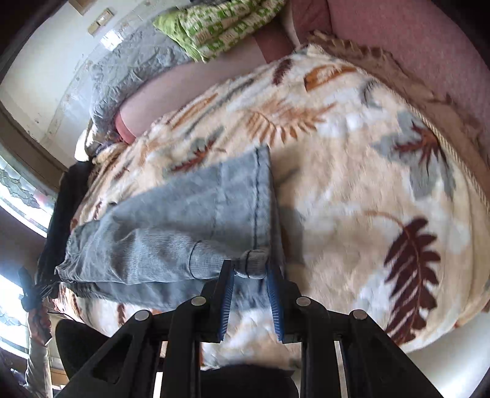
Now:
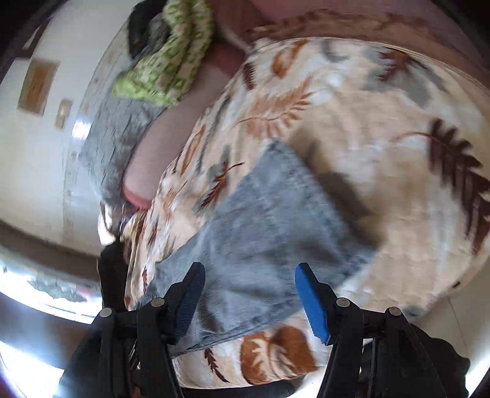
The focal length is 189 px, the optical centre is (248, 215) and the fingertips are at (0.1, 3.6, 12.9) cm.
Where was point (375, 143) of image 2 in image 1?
[348, 204]
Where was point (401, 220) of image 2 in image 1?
[327, 287]
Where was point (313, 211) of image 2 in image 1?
[252, 231]
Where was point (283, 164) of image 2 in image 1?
[255, 171]
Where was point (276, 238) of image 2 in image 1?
[211, 232]
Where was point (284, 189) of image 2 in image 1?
[241, 194]
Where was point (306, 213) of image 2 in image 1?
[245, 229]
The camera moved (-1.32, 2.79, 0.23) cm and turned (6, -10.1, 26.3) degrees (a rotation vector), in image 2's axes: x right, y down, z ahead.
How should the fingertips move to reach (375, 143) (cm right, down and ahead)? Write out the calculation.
In image 1: (348, 204)
Lens distortion: too large to triangulate
Estimated depth ≈ 14.2 cm
Right of the camera ≈ 12.2 cm
Down from the camera ≈ -7.0 cm
Offset = (right, down, depth) - fingertips = (12.2, -7.0, 14.2) - (0.1, 3.6, 12.9) = (12.1, -10.6, 1.3) cm
Would closing now pinch that exact spot? no
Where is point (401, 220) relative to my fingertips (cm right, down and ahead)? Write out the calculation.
In image 1: (327, 287)
Lens distortion: too large to triangulate
Estimated depth ≈ 11.4 cm
Right of the camera ≈ 12.2 cm
Down from the camera ≈ 0.4 cm
Offset = (right, down, depth) - fingertips = (12.2, 0.4, 11.4) - (0.1, 3.6, 12.9) = (12.1, -3.2, -1.5) cm
Would closing now pinch that exact spot? no
